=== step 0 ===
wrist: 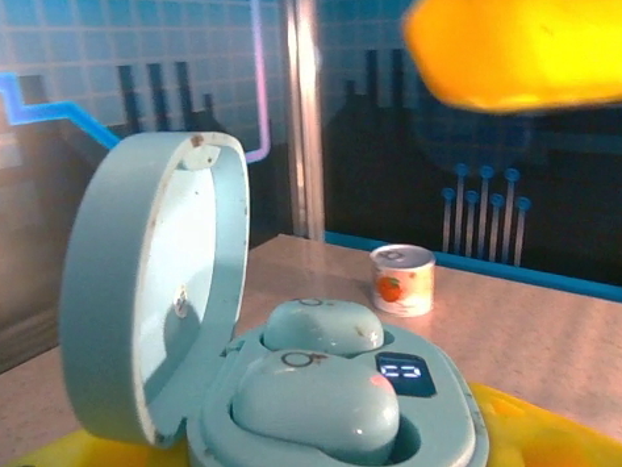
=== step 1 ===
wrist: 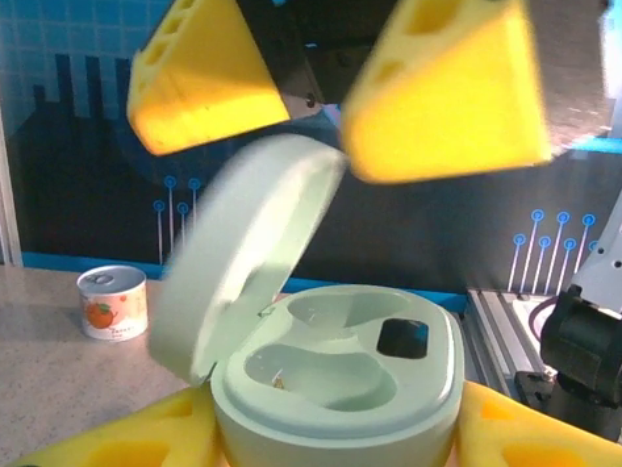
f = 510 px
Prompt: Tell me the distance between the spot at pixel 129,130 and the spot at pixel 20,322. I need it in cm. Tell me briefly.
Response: The distance is about 29.5 centimeters.

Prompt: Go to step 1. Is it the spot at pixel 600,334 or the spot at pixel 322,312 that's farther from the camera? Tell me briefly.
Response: The spot at pixel 600,334 is farther.

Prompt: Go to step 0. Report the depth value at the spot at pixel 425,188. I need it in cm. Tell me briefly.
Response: 78.9 centimeters, roughly.

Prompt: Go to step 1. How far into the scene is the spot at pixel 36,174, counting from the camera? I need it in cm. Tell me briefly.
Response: 78.5 centimeters from the camera.

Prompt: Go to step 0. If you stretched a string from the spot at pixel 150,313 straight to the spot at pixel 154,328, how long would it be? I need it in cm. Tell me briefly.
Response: roughly 0.3 centimeters

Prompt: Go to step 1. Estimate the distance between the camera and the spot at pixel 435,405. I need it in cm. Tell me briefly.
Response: 7.0 centimeters, roughly.

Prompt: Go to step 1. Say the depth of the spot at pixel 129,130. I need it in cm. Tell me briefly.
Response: About 74.3 centimeters.

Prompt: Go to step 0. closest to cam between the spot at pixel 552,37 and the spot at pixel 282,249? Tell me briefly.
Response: The closer one is the spot at pixel 552,37.

